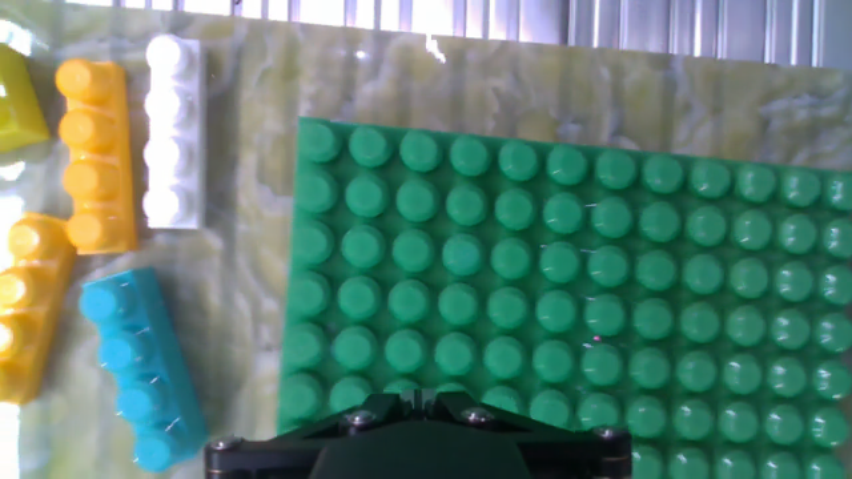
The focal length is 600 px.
Q1. If a sideways scanning beam hits the baseplate at [602, 285] after the square yellow brick at [21, 120], is it travelling toward the left or right?
A1. right

Q2. Suppose the baseplate at [602, 285] and the yellow-orange bar at [89, 81] swapped spots. In the image, which side of the yellow-orange bar at [89, 81] would the baseplate at [602, 285] then be on: right or left?
A2. left

